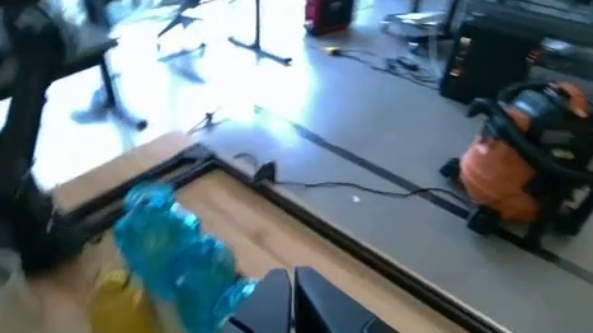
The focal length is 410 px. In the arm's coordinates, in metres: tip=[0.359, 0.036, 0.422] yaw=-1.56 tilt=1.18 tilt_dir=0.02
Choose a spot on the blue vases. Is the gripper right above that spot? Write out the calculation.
Blue vases: at (175, 259)
Where the gripper would land: below the picture
Offset right in the picture: about -0.090 m
Offset up in the picture: about 0.187 m
Picture right, in the arm's axes = (cos(yaw), sin(yaw)) = (cos(-1.56), sin(-1.56)) = (0.011, -1.000)
Picture up, in the arm's axes = (-sin(yaw), cos(yaw)) = (1.000, 0.011)
Move = offset right * picture right + offset up * picture up = -0.090 * (0.011, -1.000) + 0.187 * (1.000, 0.011) = (0.186, 0.092) m
Target = tip + move = (0.359, 0.036) + (0.186, 0.092) = (0.545, 0.128) m
Length of the move = sqrt(0.186^2 + 0.092^2) = 0.208 m
Lined up (within 0.02 m)? 0.208 >= 0.02, so no
